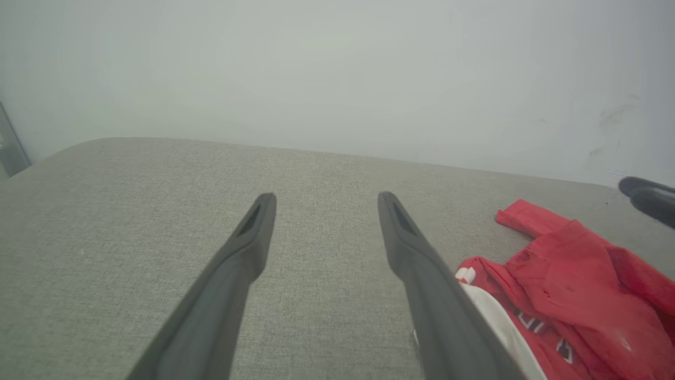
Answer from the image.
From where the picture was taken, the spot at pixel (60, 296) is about 179 millimetres away.
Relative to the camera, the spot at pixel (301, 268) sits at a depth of 225 millimetres.
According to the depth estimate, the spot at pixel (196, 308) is 61 millimetres from the camera.
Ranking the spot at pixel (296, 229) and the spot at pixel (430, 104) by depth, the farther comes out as the spot at pixel (430, 104).
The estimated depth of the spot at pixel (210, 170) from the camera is 342 millimetres.
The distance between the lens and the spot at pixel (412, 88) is 555 millimetres.
